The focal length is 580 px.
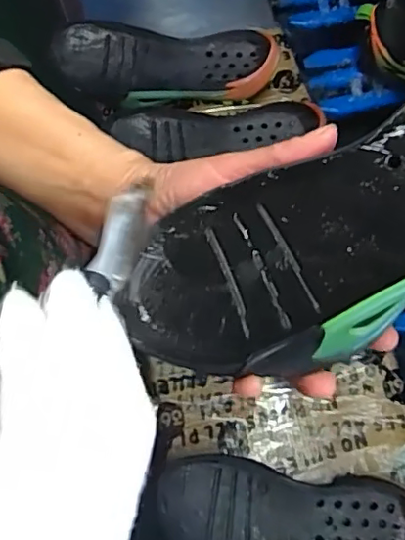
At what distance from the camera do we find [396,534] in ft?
1.748

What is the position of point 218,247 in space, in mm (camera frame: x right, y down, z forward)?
(9, -13, 292)

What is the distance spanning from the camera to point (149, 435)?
9.24 inches

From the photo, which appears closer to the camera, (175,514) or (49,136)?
(49,136)

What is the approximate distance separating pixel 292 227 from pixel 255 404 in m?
0.337

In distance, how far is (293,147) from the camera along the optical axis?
27.4 cm

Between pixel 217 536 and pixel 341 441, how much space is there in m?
0.142

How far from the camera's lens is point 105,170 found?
1.039 feet

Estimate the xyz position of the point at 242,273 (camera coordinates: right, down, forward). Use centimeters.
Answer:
(2.0, 0.0, 28.5)

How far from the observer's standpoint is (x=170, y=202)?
298 millimetres

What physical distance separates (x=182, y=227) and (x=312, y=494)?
1.137 ft

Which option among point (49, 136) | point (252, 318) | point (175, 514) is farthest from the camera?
point (175, 514)

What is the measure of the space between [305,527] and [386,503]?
77 mm

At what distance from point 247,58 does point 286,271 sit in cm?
45.6

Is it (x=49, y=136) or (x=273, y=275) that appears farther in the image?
(x=49, y=136)

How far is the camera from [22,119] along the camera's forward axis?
1.050ft

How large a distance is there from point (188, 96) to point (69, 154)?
34.8 cm

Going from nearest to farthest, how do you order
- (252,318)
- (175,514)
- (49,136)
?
(252,318)
(49,136)
(175,514)

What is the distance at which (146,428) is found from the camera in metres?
0.235

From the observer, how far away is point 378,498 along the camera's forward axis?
54.1 cm

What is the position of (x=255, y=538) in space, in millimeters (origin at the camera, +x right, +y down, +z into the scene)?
(49, 229, 536)

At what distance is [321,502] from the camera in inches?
21.30
